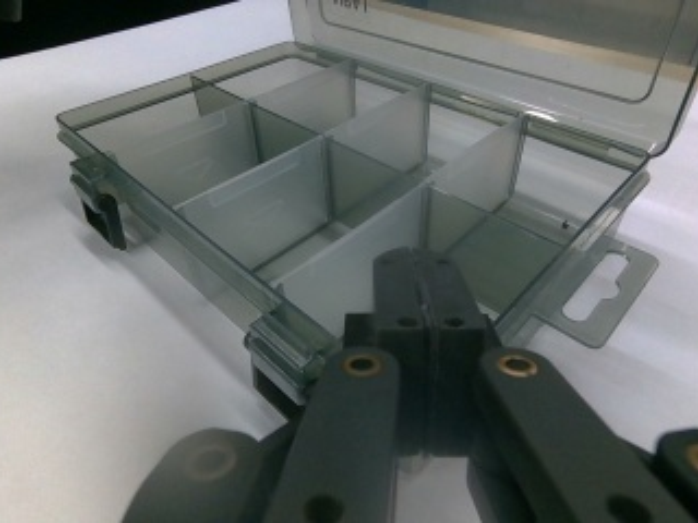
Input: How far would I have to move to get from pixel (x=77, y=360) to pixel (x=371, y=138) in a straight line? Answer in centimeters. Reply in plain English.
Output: In the real scene, pixel (x=77, y=360) and pixel (x=371, y=138) are separated by 13.4 centimetres, point to point.
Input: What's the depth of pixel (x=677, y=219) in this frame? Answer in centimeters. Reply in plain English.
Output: The distance from the camera to pixel (x=677, y=219) comes out to 19.6 centimetres.
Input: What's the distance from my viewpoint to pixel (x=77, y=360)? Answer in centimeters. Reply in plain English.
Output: Along the camera's viewing axis, pixel (x=77, y=360) is 15.6 centimetres out.
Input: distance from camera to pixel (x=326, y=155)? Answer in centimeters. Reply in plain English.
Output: Relative to the camera, pixel (x=326, y=155) sits at a depth of 18.0 centimetres.
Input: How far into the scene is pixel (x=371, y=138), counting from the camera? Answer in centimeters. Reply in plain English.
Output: Looking through the camera, pixel (x=371, y=138) is about 19.7 centimetres away.
